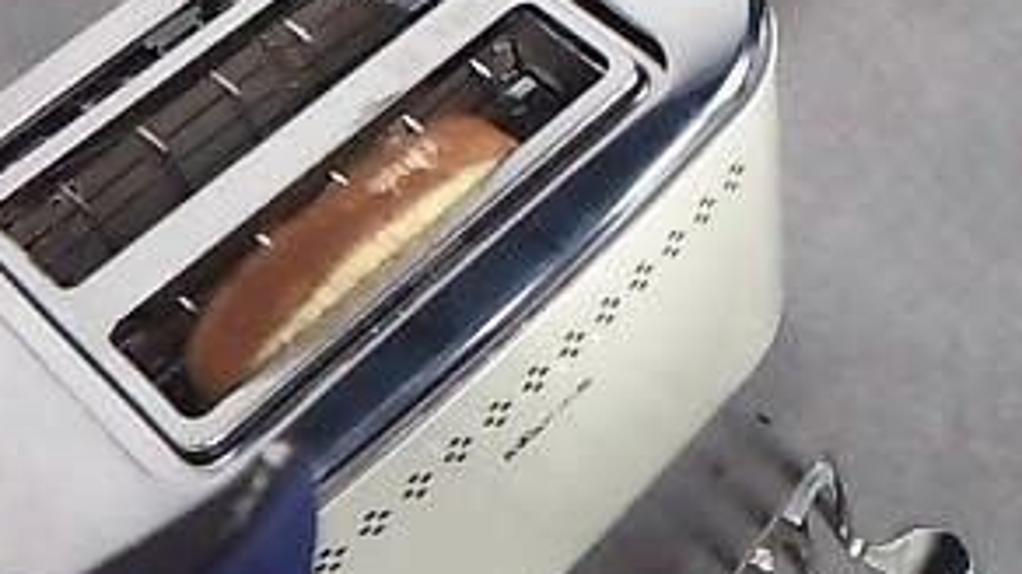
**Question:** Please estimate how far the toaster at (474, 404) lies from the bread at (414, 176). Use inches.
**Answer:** 2.4 inches.

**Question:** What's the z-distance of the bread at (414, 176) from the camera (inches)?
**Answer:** 16.1 inches.

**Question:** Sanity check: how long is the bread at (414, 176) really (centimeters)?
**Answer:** 9.5 centimeters.

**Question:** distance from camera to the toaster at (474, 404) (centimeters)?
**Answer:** 39.2 centimeters.

